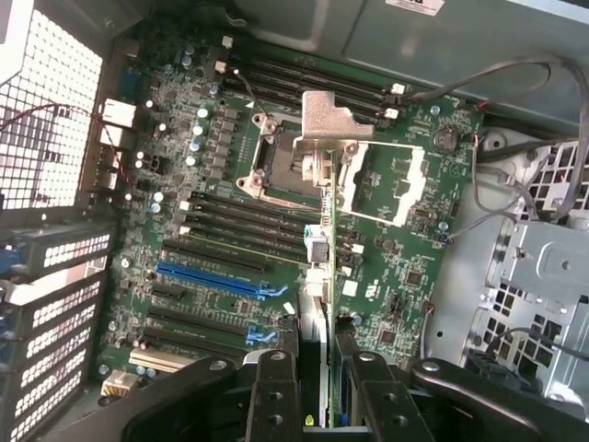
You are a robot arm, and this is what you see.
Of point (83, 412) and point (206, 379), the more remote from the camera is point (83, 412).
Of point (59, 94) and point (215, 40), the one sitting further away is point (215, 40).
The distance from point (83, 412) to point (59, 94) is 246 mm.
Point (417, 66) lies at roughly 280 mm from the camera.
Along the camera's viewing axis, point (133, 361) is 312 mm out.
